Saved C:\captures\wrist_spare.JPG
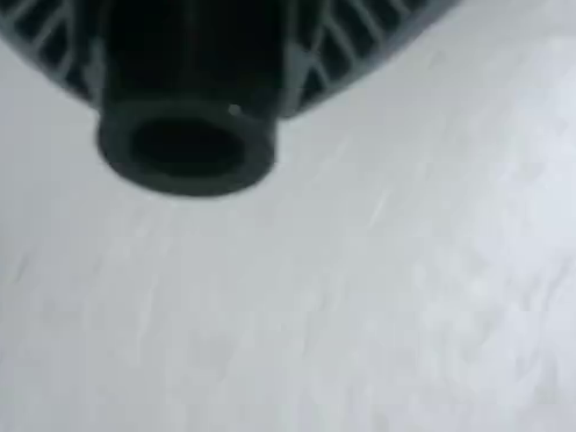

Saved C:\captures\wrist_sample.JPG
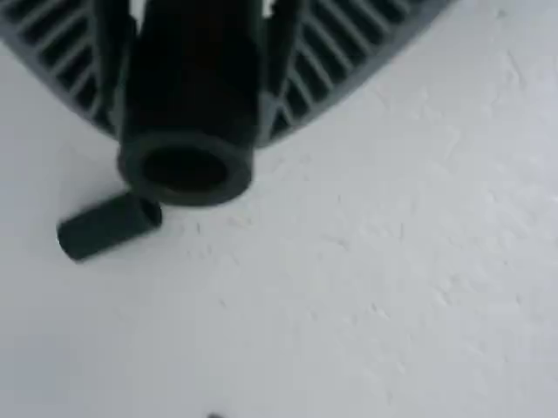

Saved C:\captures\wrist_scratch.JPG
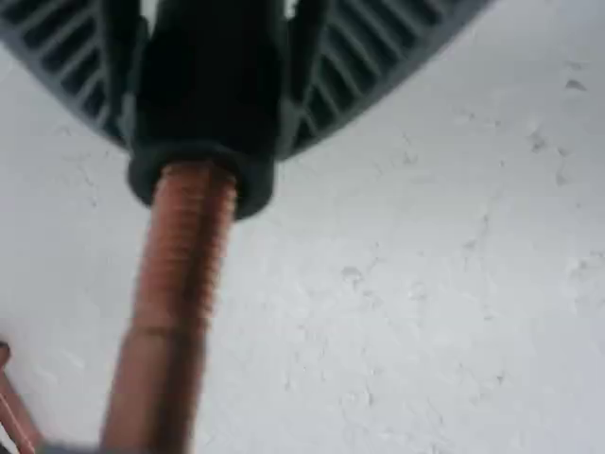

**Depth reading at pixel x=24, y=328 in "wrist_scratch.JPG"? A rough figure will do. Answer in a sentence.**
The camera is separated from pixel x=24, y=328 in "wrist_scratch.JPG" by 0.23 meters.

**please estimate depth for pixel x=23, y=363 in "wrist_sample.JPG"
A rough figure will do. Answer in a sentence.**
The distance between the lens and pixel x=23, y=363 in "wrist_sample.JPG" is 0.24 meters.

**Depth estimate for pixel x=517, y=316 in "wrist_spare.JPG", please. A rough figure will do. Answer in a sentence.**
The scene depth at pixel x=517, y=316 in "wrist_spare.JPG" is 0.27 meters.

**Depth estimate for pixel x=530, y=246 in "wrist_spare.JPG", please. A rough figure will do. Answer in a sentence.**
The range from the camera to pixel x=530, y=246 in "wrist_spare.JPG" is 0.26 meters.

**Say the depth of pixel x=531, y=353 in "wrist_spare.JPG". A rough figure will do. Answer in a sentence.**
Pixel x=531, y=353 in "wrist_spare.JPG" sits 0.27 meters from the camera.

